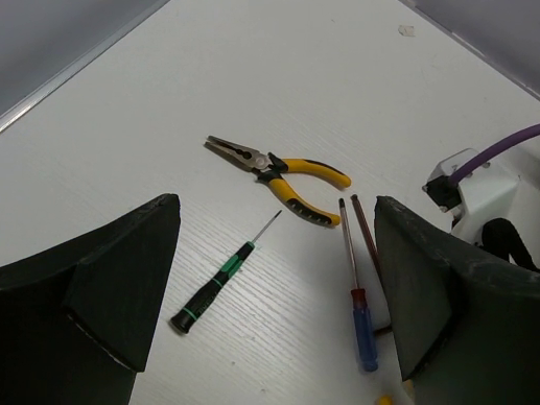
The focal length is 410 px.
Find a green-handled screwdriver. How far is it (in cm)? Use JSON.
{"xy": [196, 306], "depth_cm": 35.1}
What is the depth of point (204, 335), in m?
0.354
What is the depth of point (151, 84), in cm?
44.6
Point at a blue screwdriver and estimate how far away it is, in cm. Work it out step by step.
Pixel: (361, 311)
Endpoints: (349, 229), (370, 370)
Size in pixels = sqrt((370 - 349)^2 + (370 - 229)^2) = 143 px
Physical size ≈ 13.6 cm
Distance from the camera = focal length * physical size / size in pixels = 410 * 13.6 / 143 = 39.0 cm
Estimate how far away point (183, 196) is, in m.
0.401
